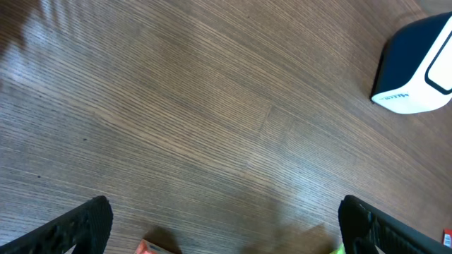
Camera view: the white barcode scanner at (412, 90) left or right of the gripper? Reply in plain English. It's right for the white barcode scanner at (412, 90).
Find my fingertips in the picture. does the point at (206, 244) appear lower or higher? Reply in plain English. In the picture, the point at (206, 244) appears lower than the fingertips.
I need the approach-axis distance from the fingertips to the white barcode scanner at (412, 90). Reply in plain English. Roughly 21.5 centimetres ahead of the tips.
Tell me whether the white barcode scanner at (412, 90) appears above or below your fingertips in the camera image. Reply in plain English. In the camera image, the white barcode scanner at (412, 90) is above the fingertips.
